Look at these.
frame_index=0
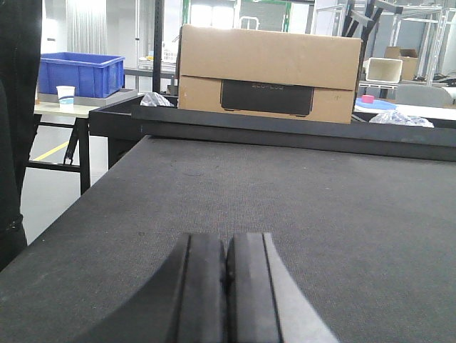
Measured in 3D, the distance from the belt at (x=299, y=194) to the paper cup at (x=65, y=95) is 0.979 metres.
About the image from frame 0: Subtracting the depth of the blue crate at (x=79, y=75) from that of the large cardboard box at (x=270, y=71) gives -0.361 metres.
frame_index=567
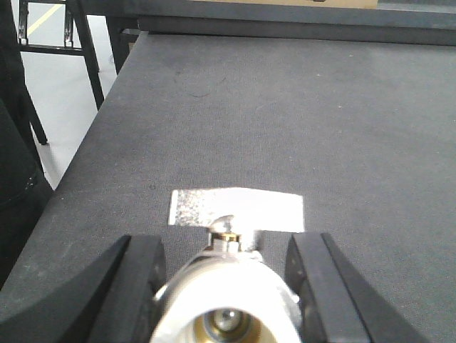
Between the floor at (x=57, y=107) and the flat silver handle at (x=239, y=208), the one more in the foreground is the flat silver handle.
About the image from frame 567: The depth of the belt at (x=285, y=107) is 0.639 metres.
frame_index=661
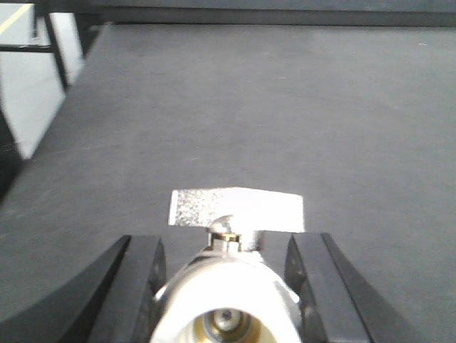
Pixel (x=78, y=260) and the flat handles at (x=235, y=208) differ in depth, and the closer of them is the flat handles at (x=235, y=208).
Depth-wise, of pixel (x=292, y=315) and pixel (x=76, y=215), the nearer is pixel (x=292, y=315).
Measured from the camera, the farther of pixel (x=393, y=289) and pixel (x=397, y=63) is pixel (x=397, y=63).
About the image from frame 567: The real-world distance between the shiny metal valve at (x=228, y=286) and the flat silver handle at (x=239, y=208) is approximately 0.036 metres.
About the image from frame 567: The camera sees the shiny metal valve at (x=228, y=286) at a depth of 0.088 metres.
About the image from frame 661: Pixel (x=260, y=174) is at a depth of 0.505 metres.
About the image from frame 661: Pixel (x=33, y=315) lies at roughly 0.075 metres from the camera.
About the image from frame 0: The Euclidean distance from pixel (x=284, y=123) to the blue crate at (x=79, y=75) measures 0.774 metres.
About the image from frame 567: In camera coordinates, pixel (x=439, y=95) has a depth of 0.672 metres.
